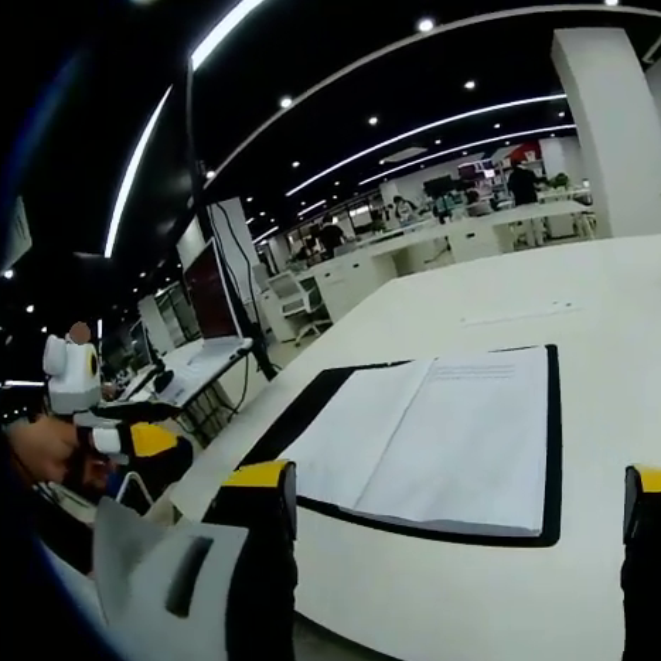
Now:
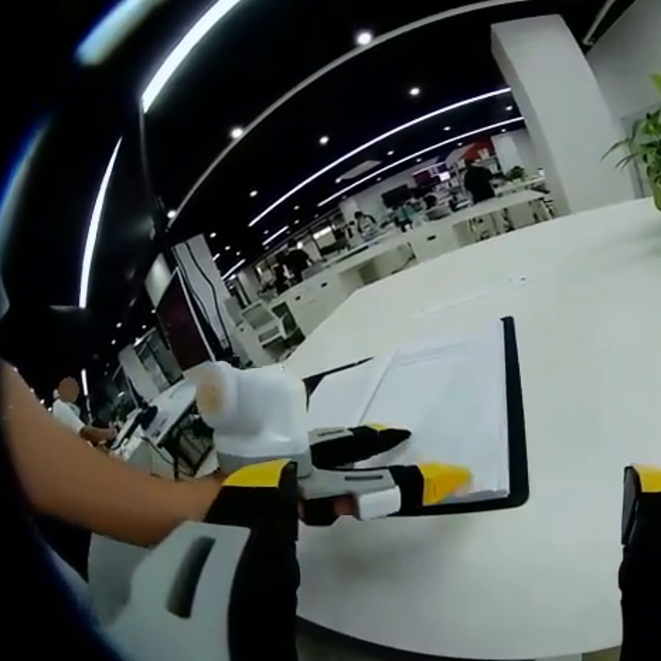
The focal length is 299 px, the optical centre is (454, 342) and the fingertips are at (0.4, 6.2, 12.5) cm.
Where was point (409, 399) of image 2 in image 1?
[447, 418]
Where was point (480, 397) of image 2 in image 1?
[521, 428]
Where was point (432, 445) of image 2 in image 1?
[468, 471]
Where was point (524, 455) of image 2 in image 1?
[559, 493]
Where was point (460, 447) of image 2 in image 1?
[496, 479]
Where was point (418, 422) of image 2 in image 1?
[454, 444]
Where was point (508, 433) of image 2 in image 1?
[546, 470]
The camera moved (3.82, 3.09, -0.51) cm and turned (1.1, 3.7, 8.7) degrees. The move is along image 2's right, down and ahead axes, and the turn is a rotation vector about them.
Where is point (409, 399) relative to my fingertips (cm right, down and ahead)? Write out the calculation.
Same point in image 1: (447, 418)
Lens distortion: small
With the camera's turn undone = (447, 418) rotated by (-1.1, -3.7, -8.7) degrees = (440, 426)
Shift in x = 440 - 409 = 31 px
Pixels from centre = 440 - 454 = -14 px
Depth = (focal length * move right - pixels from centre * move ahead) / shift = (299 * 3.82 - (-14) * (-0.51)) / 31 = (1142.18 - 7.14) / 31 = 1135.04 / 31 = 36.6 cm
Right of the camera ≈ -5.5 cm
Down from the camera ≈ 7.2 cm
Offset = (right, down, depth) - fingertips = (-5.5, 7.2, 36.6) - (0.4, 6.2, 12.5) = (-5.9, 1.0, 24.1) cm
Between the fingers? no
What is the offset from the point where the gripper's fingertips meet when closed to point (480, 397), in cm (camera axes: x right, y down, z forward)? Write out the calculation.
Same point in image 1: (521, 428)
Lens distortion: too large to triangulate
Estimated depth ≈ 31.3 cm
Right of the camera = (x - centre x) * depth / focal length = (480 - 454) * 31.3 / 299 = 2.7 cm
Down from the camera = (y - centre y) * depth / focal length = (397 - 342) * 31.3 / 299 = 5.8 cm
Offset = (right, down, depth) - fingertips = (2.7, 5.8, 31.3) - (0.4, 6.2, 12.5) = (2.3, -0.4, 18.8) cm
Between the fingers? no
